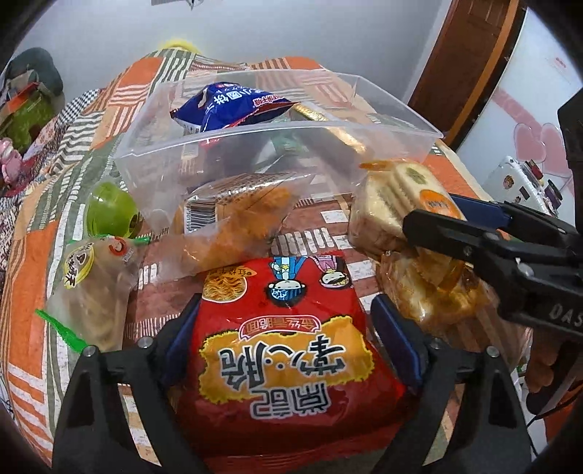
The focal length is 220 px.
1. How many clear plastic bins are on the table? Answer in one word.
One
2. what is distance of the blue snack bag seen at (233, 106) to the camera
~5.8 in
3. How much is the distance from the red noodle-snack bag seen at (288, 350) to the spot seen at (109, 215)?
~6.4 in
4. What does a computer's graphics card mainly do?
Renders images for the display
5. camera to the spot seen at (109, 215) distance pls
~5.2 in
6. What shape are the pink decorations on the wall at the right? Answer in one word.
Heart
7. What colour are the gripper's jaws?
The gripper's jaws are black.
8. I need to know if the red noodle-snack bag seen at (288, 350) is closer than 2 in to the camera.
no
